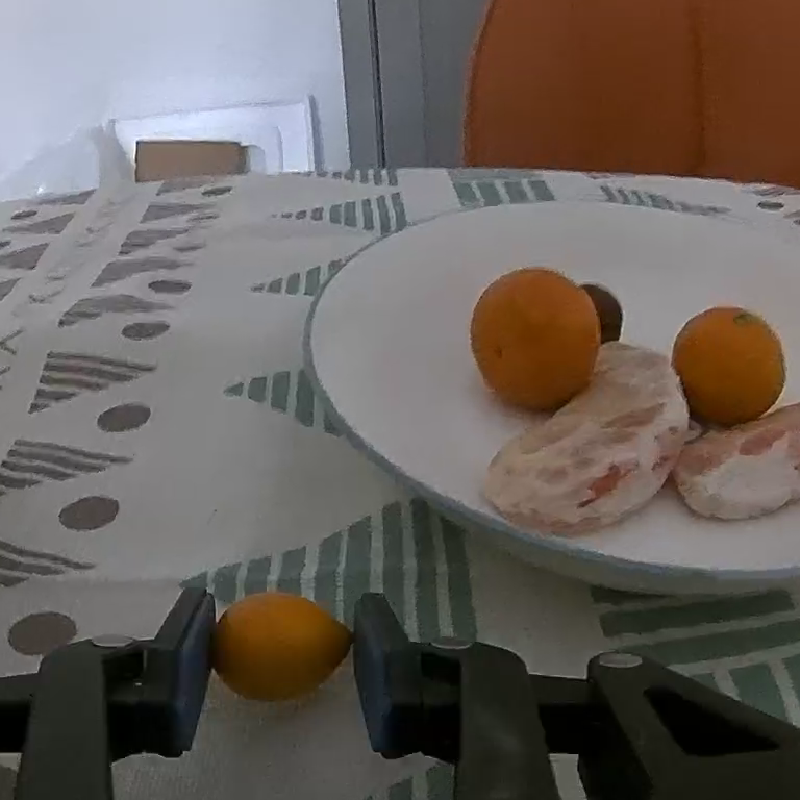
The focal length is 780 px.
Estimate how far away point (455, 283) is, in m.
0.278
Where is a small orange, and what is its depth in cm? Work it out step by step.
Location: (283, 648)
Edges: (281, 592), (281, 702)
Span in pixels = 702 − 592 = 110 px
Real span ≈ 2.0 cm
Depth = focal length × real span ÷ span in pixels = 780 × 2.0 ÷ 110 = 14.2 cm
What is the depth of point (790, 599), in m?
0.170
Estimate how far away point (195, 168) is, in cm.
166.9
